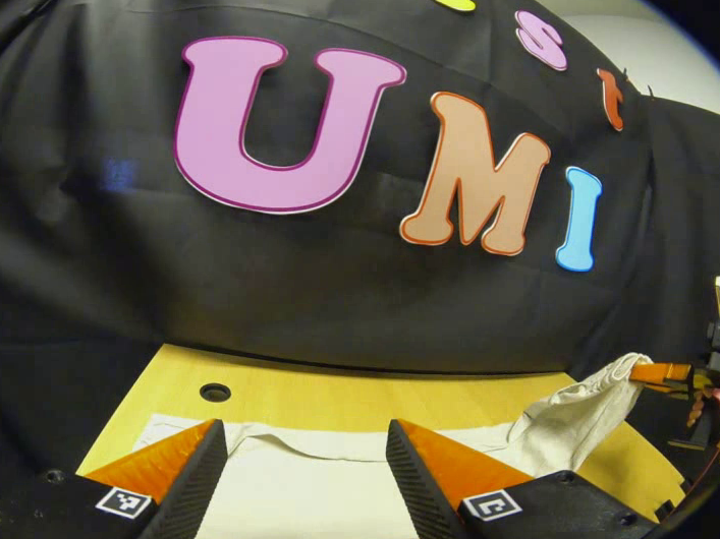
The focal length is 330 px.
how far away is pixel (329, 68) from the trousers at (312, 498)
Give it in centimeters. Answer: 64.0
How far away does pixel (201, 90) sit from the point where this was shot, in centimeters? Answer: 36.4
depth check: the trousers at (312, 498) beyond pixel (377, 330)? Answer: No
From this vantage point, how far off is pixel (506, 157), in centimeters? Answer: 50.8
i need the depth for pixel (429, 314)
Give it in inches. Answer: 23.0
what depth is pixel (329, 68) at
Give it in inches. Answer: 15.7
